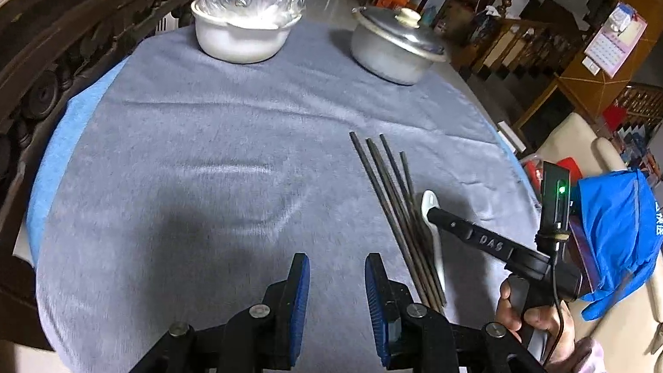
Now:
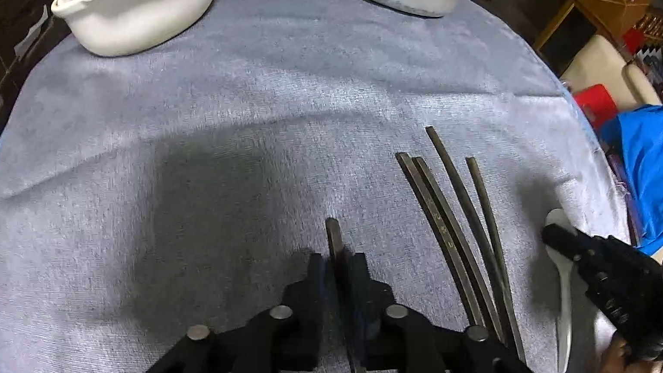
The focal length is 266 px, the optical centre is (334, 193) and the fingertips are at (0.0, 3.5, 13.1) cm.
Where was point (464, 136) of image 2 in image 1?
[401, 143]
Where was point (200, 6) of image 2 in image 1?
[276, 50]
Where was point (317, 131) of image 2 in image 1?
[327, 123]
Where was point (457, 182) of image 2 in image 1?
[391, 160]
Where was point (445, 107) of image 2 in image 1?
[393, 129]
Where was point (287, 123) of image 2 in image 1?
[314, 117]
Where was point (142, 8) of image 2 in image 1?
[252, 42]
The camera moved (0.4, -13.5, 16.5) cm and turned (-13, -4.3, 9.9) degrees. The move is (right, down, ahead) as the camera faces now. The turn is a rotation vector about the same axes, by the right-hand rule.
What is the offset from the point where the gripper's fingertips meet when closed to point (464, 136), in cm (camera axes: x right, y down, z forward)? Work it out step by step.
In image 1: (401, 143)
Lens distortion: large, but it has little effect on this depth
With the camera's turn undone = (401, 143) rotated by (13, 4.3, -9.9) degrees = (413, 61)
Shift in y = 61 − 136 = -75 px
Pixels from centre = 61 − 193 = -132 px
Depth = (focal length × move down − pixels from centre × move ahead) / shift = (266 × (-13.5) − (-132) × 16.5) / (-75) = (-3591 − (-2178)) / (-75) = -1413 / (-75) = 18.8 cm
Right of the camera ≈ 10.2 cm
Down from the camera ≈ -4.4 cm
From the fingertips = (right, down, depth) − fingertips = (10.2, -4.4, 18.8) − (0.0, 3.5, 13.1) = (10.2, -7.9, 5.7) cm
Is that point where the fingertips would close? no
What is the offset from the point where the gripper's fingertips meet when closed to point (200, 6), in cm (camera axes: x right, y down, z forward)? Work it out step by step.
In image 1: (276, 50)
Lens distortion: too large to triangulate
Estimated depth ≈ 17.4 cm
Right of the camera ≈ -12.2 cm
Down from the camera ≈ -16.9 cm
From the fingertips = (right, down, depth) − fingertips = (-12.2, -16.9, 17.4) − (0.0, 3.5, 13.1) = (-12.2, -20.4, 4.3) cm
Is that point where the fingertips would close? no
